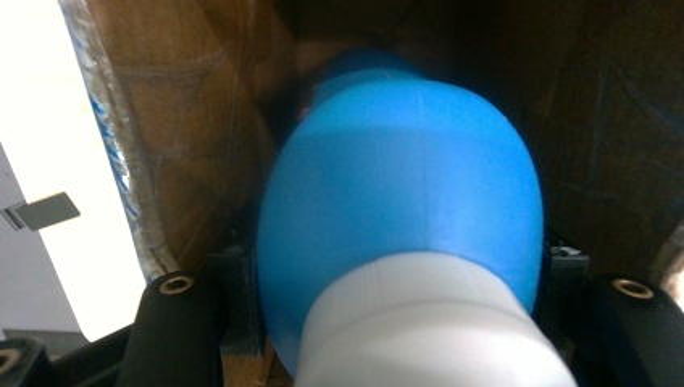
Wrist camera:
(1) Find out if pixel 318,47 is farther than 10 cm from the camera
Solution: Yes.
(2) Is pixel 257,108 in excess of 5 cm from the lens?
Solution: Yes.
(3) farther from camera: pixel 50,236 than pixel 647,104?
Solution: Yes.
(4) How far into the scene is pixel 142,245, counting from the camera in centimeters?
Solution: Approximately 6.2 cm.
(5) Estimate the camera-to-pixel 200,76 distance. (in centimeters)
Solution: Approximately 7.9 cm.
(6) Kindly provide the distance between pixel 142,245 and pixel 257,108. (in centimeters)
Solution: Approximately 7.0 cm.
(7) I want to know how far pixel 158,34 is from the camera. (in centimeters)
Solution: Approximately 6.2 cm.
